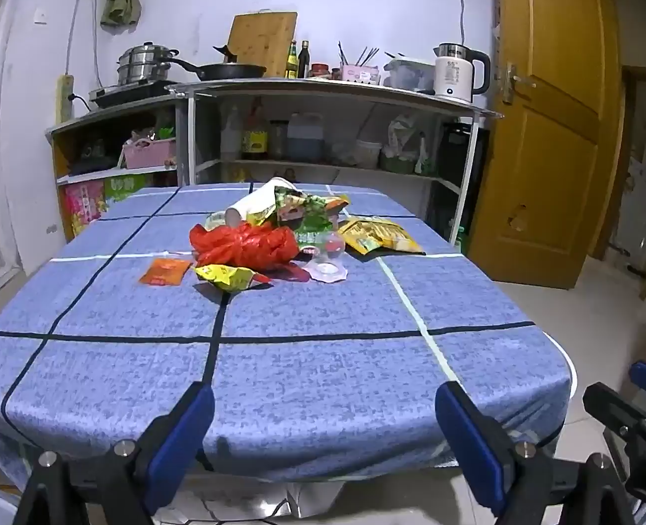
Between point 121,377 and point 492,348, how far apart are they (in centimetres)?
28.9

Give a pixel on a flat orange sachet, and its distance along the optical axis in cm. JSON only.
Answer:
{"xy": [163, 272], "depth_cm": 28.8}

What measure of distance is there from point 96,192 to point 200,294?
126.1 centimetres

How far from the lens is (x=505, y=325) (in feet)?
0.84

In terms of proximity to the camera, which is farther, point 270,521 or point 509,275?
point 509,275

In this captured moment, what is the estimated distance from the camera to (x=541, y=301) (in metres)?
1.15

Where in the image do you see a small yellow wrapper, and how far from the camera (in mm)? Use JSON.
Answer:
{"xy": [226, 276], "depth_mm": 246}

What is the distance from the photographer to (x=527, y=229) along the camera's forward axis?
116.4 cm

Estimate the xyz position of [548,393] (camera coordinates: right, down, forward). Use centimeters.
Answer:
(19.4, 10.5, 18.9)

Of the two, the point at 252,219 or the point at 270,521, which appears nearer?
the point at 252,219

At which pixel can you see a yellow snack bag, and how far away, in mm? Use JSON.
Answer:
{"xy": [379, 237], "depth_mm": 360}

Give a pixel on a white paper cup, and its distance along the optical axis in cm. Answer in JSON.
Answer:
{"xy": [255, 202], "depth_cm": 35.3}

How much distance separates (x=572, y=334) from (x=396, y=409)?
127.8 cm

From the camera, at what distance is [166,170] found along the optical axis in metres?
1.07

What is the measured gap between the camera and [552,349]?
0.23 m

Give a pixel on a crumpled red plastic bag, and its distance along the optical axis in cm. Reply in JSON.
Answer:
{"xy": [244, 245], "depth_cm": 28.3}

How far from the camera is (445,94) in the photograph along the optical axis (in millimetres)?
876

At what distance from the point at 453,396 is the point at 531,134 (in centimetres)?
135.1

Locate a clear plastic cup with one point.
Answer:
(329,252)

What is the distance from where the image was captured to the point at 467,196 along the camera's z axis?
1.21 meters

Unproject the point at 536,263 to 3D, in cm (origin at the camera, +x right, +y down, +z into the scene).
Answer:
(104.8, -2.8, 123.1)

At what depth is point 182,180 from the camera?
40.00 inches

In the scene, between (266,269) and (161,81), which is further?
(161,81)
